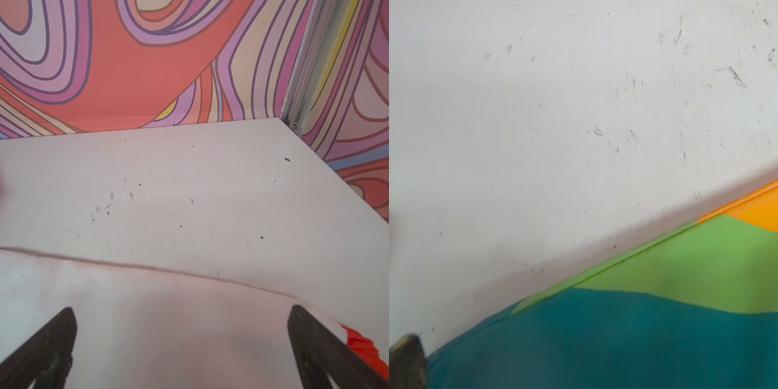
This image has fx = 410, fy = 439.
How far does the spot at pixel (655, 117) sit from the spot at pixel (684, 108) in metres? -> 0.017 m.
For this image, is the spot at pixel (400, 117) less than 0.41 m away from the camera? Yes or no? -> Yes.
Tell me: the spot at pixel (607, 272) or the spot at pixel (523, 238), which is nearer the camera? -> The spot at pixel (607, 272).
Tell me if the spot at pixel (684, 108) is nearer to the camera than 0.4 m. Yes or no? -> Yes.
